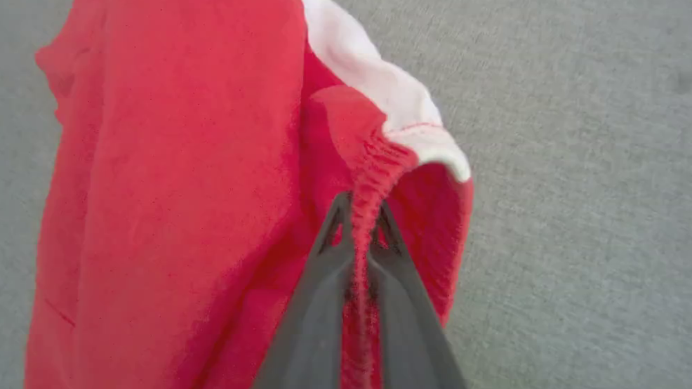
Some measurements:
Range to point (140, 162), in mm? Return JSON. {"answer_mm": 127}
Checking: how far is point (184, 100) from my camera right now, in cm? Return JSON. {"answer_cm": 14}
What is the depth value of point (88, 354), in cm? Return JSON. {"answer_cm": 12}
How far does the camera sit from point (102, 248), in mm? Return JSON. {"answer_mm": 120}
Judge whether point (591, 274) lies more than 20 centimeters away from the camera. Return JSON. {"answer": false}
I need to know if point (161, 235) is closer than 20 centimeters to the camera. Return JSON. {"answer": true}
